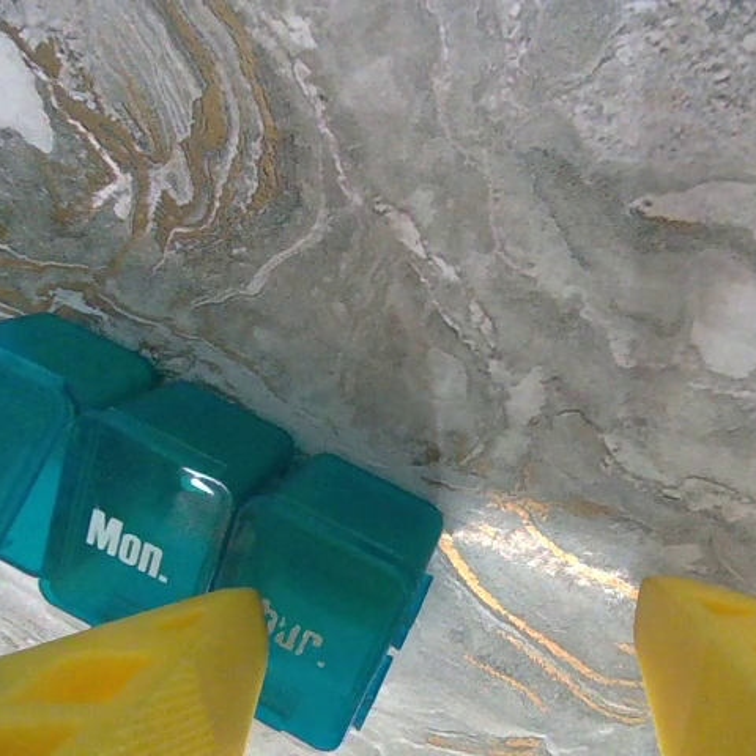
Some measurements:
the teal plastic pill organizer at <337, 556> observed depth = 89 mm.
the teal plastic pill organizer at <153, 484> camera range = 90 mm.
